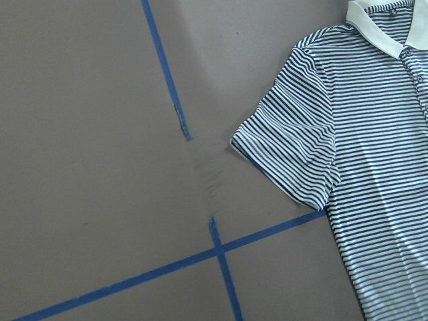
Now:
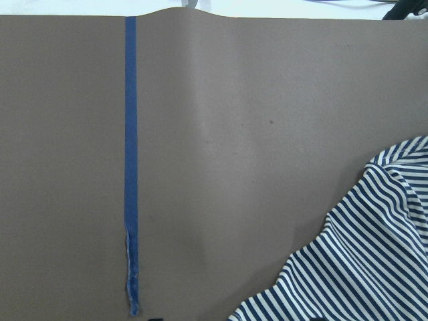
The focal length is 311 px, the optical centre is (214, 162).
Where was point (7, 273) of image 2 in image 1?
[119, 131]
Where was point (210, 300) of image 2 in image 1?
[224, 127]
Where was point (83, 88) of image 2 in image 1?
[124, 28]
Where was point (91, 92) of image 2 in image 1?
[129, 30]
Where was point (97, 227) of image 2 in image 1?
[158, 102]
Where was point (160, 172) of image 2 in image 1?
[182, 69]
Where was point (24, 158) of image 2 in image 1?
[105, 73]
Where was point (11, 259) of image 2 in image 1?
[119, 124]
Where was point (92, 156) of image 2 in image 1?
[143, 66]
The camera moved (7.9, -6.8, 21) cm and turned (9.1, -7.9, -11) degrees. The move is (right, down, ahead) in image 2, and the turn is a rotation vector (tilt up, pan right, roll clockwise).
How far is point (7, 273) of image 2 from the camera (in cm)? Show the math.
In image 1: (119, 131)
Lens distortion: small
Corrected for the turn = (119, 131) rotated by (-9.1, 7.9, 11) degrees = (167, 168)
Shift in x = 167 - 7 = 160 px
Pixels from centre = 167 - 214 = -47 px
Depth = (focal length · move right - pixels from centre · move ahead) / shift = (311 · 7.9 - (-47) · 21) / 160 = (2456.9 - (-987)) / 160 = 3443.9 / 160 = 21.5 cm
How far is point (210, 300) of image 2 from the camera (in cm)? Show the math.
In image 1: (224, 127)
Lens distortion: small
Corrected for the turn = (224, 127) rotated by (-9.1, 7.9, 11) degrees = (269, 183)
Shift in y = 183 - 300 = -117 px
Pixels from centre = 183 - 162 = 21 px
Depth = (focal length · move down - pixels from centre · move ahead) / shift = (311 · (-6.8) - 21 · 21) / (-117) = (-2114.8 - 441) / (-117) = -2555.8 / (-117) = 21.8 cm
